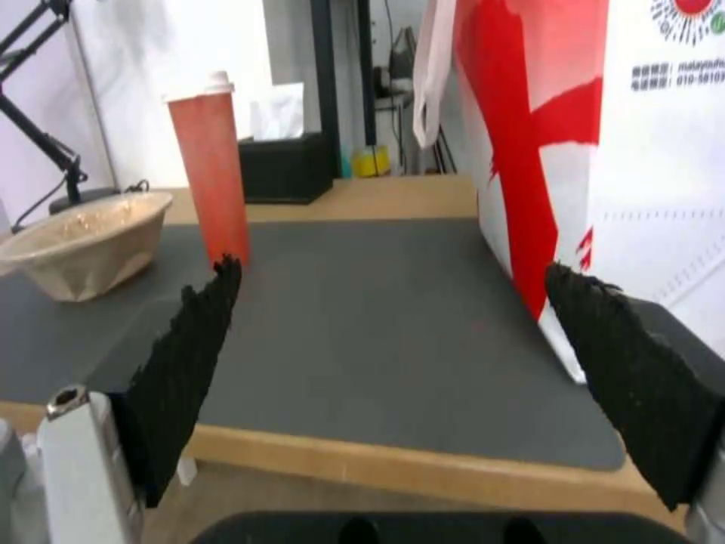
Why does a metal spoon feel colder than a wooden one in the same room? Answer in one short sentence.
Metal conducts heat away from your hand faster than wood does.
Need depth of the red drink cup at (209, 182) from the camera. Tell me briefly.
46.6 cm.
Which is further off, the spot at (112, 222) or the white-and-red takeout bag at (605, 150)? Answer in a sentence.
The spot at (112, 222) is deeper.
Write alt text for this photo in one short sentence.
A two-fingered gripper faces a table with a bowl, a red cup and a red and white bag.
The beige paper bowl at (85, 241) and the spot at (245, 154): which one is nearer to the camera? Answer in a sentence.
The beige paper bowl at (85, 241) is closest.
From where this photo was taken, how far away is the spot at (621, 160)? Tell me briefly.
23.0 cm from the camera.
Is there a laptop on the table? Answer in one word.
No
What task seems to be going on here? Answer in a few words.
Possibly clearing or packing takeout items
